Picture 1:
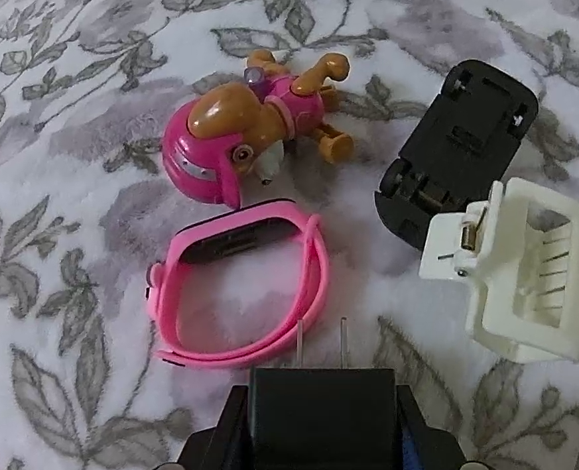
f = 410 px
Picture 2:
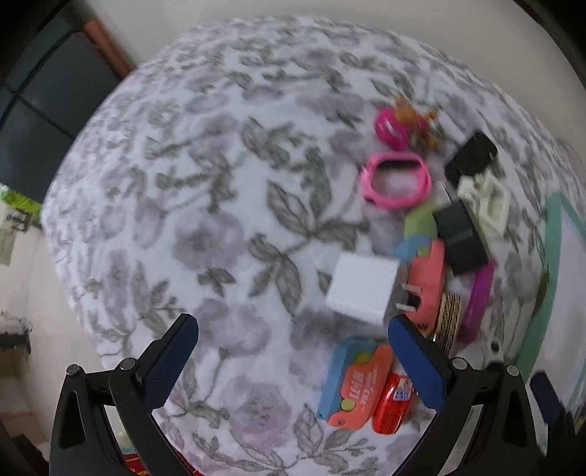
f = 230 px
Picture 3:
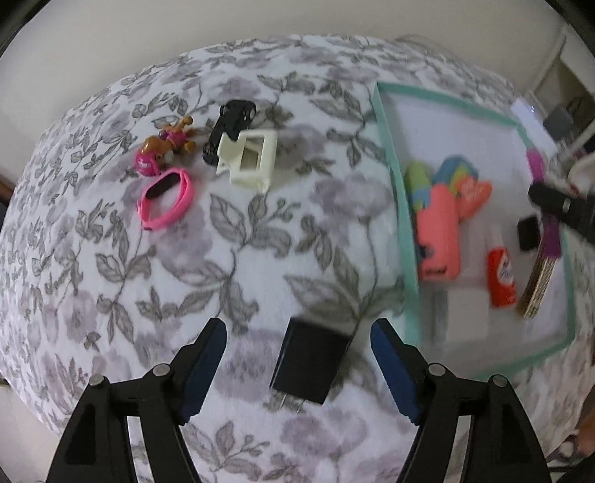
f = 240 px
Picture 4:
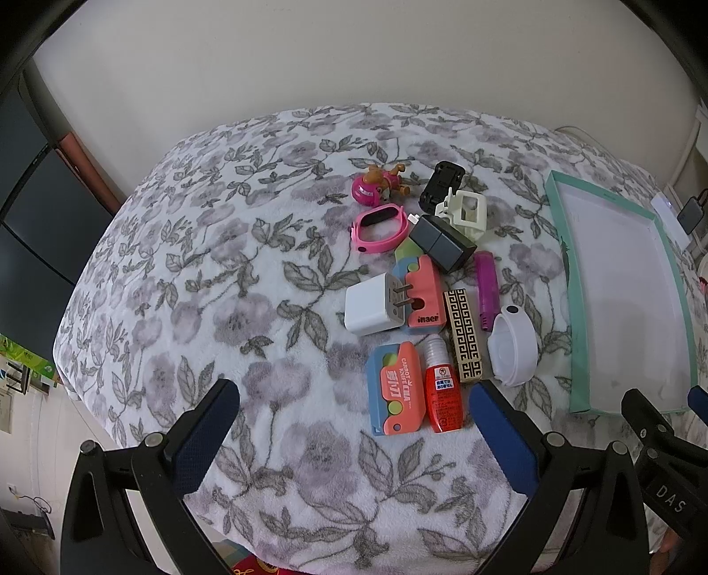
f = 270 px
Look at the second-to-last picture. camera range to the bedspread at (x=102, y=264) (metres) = 0.194
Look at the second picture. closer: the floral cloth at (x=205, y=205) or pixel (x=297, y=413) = pixel (x=297, y=413)
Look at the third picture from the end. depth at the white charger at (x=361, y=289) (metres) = 0.131
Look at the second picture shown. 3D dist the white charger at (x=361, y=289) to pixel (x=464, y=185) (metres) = 0.135
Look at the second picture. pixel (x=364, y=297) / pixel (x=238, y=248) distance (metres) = 0.107
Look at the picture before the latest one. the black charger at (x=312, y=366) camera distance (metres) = 0.135
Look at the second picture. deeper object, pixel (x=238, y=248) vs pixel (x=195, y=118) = pixel (x=195, y=118)
